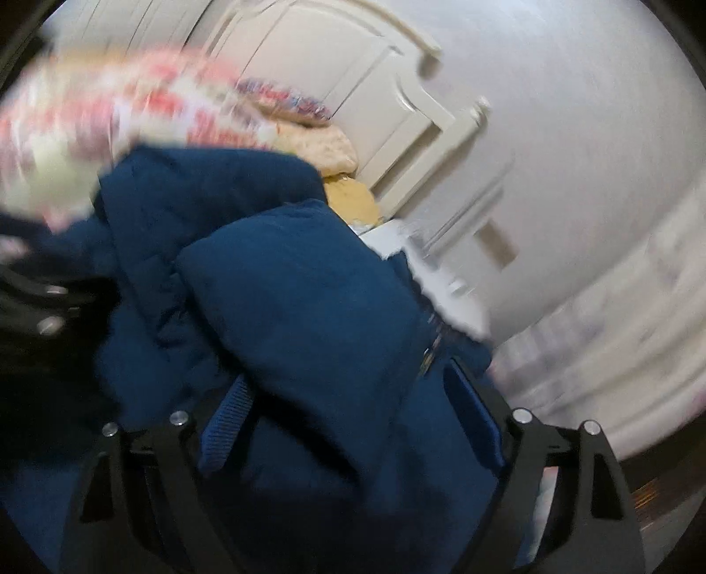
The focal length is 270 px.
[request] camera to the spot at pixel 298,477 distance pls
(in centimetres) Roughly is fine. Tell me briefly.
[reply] About 9 cm.
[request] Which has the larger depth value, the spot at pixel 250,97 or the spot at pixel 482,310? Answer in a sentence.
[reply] The farther one is the spot at pixel 482,310.
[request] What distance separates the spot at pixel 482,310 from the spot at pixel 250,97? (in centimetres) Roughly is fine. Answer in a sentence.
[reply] That's roughly 106 cm.
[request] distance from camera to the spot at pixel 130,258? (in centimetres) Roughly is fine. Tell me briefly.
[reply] Depth: 10 cm.
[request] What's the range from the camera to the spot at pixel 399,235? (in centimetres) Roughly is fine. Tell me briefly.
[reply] Approximately 88 cm.
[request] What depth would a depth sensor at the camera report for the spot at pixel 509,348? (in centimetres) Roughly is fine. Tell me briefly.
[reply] Estimated at 74 cm.
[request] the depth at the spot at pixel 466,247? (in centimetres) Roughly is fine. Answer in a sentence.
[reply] The spot at pixel 466,247 sits about 94 cm away.
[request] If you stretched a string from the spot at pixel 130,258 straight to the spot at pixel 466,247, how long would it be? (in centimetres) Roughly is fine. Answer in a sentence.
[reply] My estimate is 100 cm.
